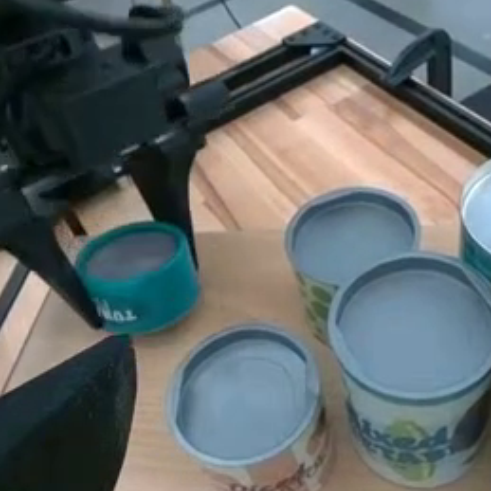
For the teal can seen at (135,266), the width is 5.8 cm.
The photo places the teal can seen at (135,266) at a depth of 34.6 cm.
